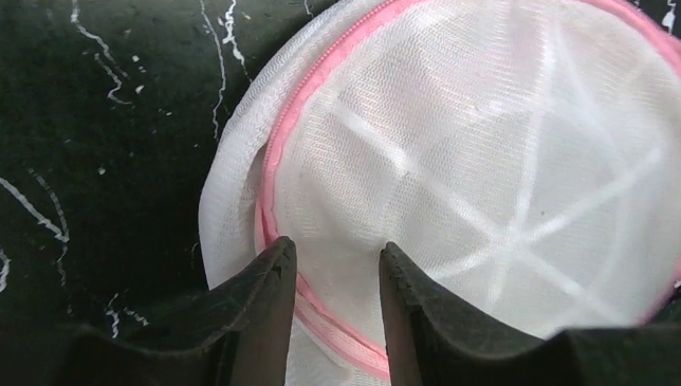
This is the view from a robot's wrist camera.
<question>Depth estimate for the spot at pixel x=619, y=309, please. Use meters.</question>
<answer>Roughly 0.200 meters from the viewpoint.</answer>
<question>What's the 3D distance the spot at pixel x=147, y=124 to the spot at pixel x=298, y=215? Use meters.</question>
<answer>My estimate is 0.057 meters.</answer>
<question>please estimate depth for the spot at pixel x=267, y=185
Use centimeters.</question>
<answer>The camera is 13.9 centimeters from the spot at pixel x=267, y=185.</answer>
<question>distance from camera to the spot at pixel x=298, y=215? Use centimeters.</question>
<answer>It's about 14.6 centimeters away.</answer>
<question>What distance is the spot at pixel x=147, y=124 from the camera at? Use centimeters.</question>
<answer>About 14.8 centimeters from the camera.</answer>
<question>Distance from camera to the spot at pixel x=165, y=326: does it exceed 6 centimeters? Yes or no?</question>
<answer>yes</answer>
